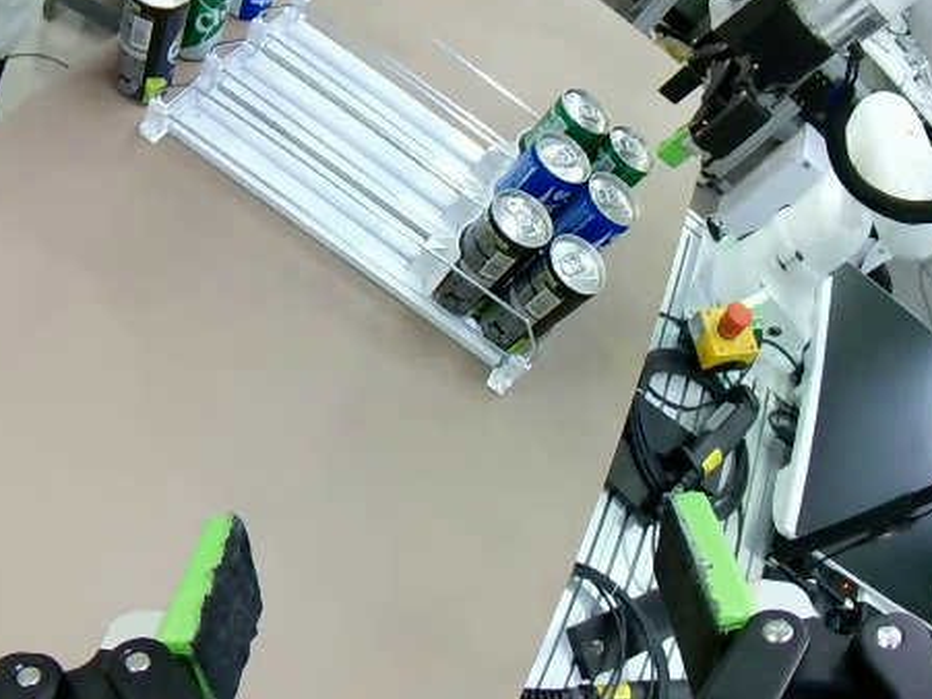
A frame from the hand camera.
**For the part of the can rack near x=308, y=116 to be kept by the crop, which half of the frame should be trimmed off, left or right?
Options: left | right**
right

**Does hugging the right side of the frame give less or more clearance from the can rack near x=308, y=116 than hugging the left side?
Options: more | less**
more

